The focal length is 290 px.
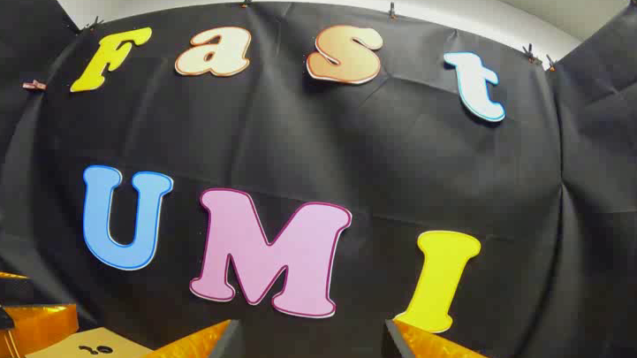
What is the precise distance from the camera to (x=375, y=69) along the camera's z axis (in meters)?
0.717

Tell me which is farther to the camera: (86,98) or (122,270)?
(86,98)

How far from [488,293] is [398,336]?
26.34 inches

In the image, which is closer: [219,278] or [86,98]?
[219,278]

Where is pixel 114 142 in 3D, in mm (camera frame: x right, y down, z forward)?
(-590, -135, 668)

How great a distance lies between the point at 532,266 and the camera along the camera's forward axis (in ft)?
1.922

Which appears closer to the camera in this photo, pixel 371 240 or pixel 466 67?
pixel 371 240

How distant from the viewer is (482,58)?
72.1 cm

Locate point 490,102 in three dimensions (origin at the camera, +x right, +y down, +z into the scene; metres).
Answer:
(0.496, -0.260, 0.682)

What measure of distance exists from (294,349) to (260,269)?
26.2 cm

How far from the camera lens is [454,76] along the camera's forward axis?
709mm

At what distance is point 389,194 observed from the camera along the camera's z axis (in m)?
0.648

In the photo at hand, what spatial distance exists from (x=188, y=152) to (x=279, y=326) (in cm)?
55.2

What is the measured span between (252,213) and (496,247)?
0.627 meters

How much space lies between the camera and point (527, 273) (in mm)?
584

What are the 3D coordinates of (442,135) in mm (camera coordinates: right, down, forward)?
(315, -129, 669)

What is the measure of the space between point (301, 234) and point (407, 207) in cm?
25.9

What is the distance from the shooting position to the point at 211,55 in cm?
74.6

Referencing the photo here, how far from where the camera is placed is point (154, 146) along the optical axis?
67.1cm

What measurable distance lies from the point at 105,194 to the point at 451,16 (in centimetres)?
134.4

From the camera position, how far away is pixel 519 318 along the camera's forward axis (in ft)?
1.834
